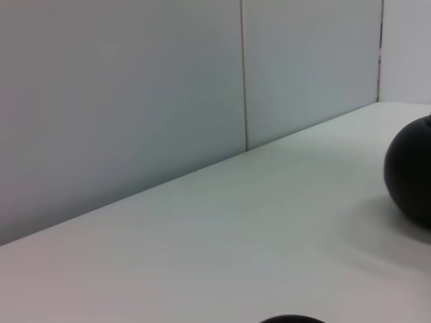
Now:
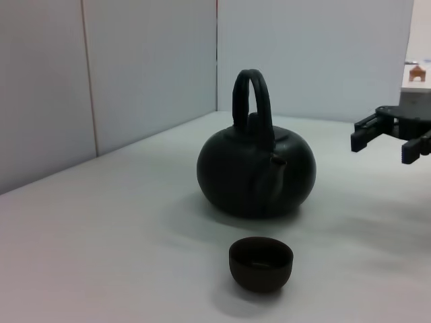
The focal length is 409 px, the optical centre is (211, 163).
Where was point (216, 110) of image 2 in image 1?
[377, 101]
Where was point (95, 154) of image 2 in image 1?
[244, 148]
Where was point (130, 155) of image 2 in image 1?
[283, 150]
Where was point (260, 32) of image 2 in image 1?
out of view
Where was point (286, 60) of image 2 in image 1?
out of view
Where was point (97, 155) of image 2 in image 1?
[247, 149]
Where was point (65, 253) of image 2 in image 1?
[223, 260]
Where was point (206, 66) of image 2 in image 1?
[370, 49]
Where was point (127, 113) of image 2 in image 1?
[280, 103]
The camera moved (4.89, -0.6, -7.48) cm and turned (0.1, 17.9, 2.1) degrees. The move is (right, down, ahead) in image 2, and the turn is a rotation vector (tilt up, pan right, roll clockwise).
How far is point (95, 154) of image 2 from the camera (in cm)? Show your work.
In image 1: (244, 148)
Lens distortion: small
Without the rotation = (244, 148) rotated by (-0.1, -17.9, -2.1) degrees = (114, 150)
Disparity in x = 114 - 95 = 19 px
Pixels from centre = 114 - 211 = -97 px
Depth = (focal length * move right - pixels from centre * move ahead) / disparity = (409 * 4.89 - (-97) * (-7.48)) / 19 = (2000.01 - 725.56) / 19 = 1274.45 / 19 = 67.1 cm
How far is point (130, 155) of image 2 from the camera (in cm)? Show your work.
In image 1: (283, 150)
Lens distortion: small
Without the rotation = (283, 150) rotated by (-0.1, -17.9, -2.1) degrees = (154, 151)
Disparity in x = 154 - 130 = 24 px
Pixels from centre = 154 - 211 = -57 px
Depth = (focal length * move right - pixels from centre * move ahead) / disparity = (409 * 4.89 - (-57) * (-7.48)) / 24 = (2000.01 - 426.36) / 24 = 1573.65 / 24 = 65.6 cm
